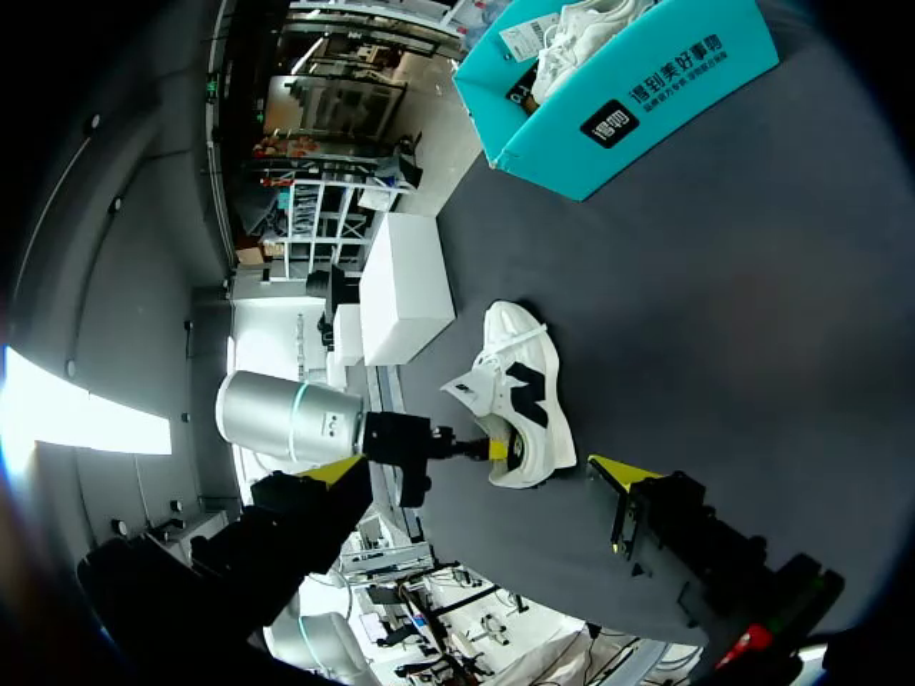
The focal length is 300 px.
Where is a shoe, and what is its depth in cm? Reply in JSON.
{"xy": [532, 429], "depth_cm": 38.7}
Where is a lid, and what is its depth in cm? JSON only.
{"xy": [406, 286], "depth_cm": 64.1}
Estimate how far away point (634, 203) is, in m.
0.30
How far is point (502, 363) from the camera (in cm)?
41.9
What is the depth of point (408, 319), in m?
0.63
